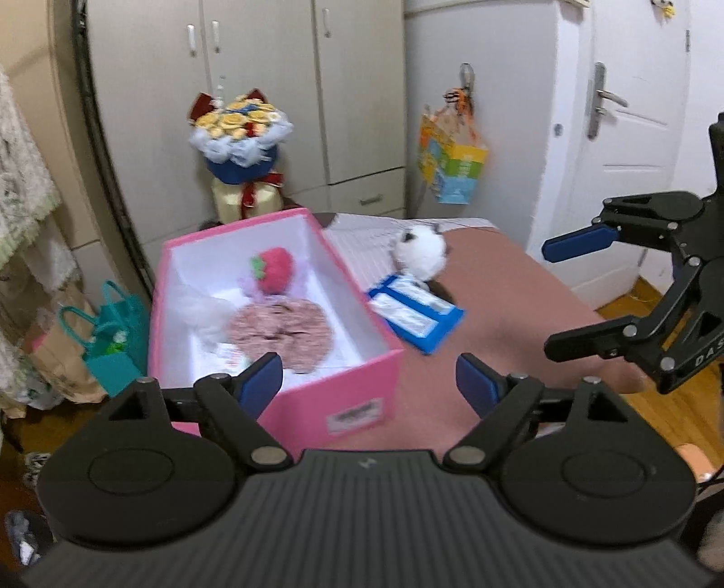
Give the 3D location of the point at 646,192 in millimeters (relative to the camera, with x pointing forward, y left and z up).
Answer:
(977, -1141, 353)

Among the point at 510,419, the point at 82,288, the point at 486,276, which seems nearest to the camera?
the point at 510,419

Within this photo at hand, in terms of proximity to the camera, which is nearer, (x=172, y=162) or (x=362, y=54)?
(x=172, y=162)

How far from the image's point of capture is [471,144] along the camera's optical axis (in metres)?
0.90

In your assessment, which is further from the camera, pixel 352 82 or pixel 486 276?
pixel 352 82

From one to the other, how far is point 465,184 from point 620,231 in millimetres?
823

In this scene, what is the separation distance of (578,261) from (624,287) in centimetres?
63.6

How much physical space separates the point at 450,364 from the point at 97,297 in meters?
1.34

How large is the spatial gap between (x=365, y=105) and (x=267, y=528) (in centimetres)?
126.1

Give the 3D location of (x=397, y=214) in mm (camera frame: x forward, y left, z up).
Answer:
(1480, -145, 287)

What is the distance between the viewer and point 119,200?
894 millimetres

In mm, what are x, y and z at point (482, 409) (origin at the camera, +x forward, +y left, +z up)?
(111, -43, -47)

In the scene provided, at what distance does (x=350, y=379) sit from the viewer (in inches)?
9.84

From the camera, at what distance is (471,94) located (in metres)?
0.89

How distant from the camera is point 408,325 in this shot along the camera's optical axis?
1.350ft

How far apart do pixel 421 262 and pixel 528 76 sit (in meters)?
0.62

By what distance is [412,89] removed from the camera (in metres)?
1.16

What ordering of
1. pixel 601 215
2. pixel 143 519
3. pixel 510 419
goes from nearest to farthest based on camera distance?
pixel 143 519
pixel 510 419
pixel 601 215

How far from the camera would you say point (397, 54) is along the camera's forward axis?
1.04 meters

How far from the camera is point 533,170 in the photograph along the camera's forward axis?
77.4 centimetres

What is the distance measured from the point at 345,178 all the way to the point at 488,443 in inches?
49.41

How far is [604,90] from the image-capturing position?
2.113 feet

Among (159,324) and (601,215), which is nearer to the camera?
(601,215)
